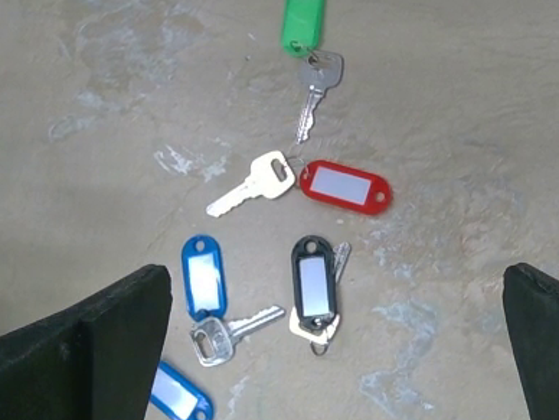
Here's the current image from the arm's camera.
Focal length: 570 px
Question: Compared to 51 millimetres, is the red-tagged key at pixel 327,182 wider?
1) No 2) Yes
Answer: 1

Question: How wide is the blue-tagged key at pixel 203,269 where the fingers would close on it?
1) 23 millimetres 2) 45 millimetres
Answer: 1

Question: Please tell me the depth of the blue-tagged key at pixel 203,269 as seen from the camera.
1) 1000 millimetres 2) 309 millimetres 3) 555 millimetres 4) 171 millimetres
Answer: 2

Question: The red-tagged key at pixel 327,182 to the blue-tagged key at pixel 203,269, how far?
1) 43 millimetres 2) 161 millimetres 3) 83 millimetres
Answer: 3

